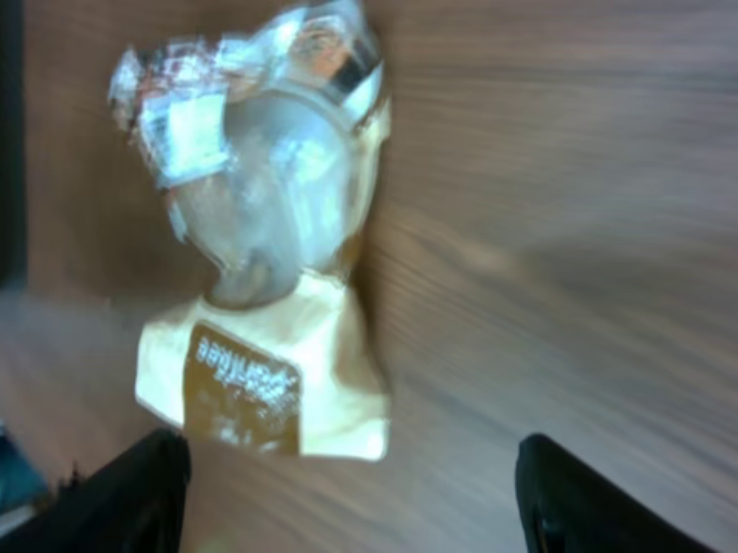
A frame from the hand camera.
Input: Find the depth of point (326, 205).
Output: 0.220 m
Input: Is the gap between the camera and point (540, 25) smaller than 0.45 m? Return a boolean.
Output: True
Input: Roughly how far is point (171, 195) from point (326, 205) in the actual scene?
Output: 0.098 m
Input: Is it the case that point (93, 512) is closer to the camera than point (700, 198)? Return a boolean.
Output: True
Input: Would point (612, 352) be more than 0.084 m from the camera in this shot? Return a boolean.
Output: True
